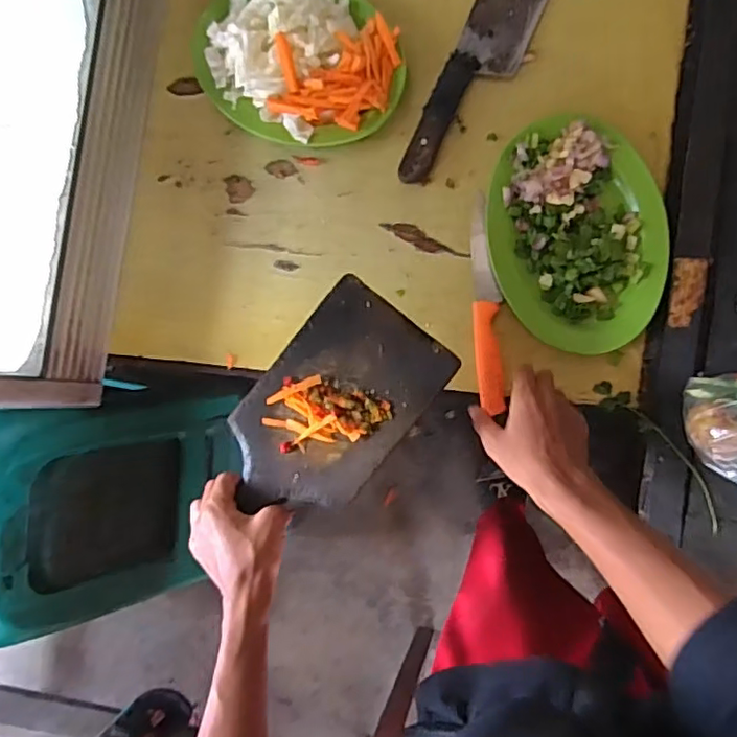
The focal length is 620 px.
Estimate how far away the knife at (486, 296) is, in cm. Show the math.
Edges: (482, 203), (492, 417)
Actual span parallel to the image plane ≈ 23.1 cm
Apparent span = √((492 - 482)² + (417 - 203)²) = 214 px
Distance = focal length × actual span / apparent span = 620 × 23.1 / 214 = 66.9 cm
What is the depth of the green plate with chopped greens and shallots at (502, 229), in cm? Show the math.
Edges: (571, 115), (571, 354)
Actual span parallel to the image plane ≈ 24.4 cm
Apparent span = 354 - 115 = 239 px
Distance = focal length × actual span / apparent span = 620 × 24.4 / 239 = 63.3 cm
